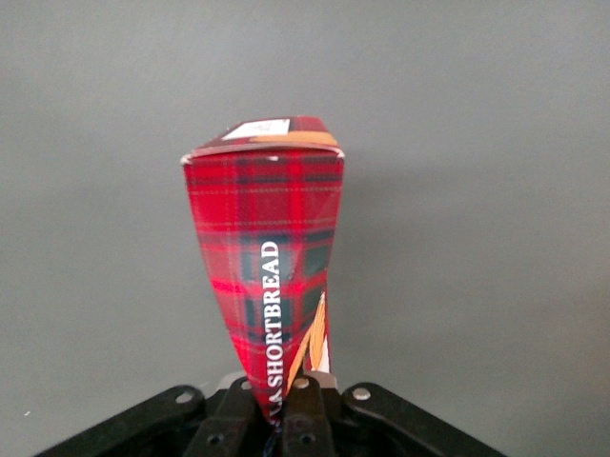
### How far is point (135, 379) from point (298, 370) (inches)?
16.2

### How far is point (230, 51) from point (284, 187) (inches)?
12.1

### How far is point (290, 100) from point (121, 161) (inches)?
7.0

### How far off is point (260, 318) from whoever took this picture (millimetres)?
97

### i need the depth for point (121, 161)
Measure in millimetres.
366

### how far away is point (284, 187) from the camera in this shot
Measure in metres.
0.088

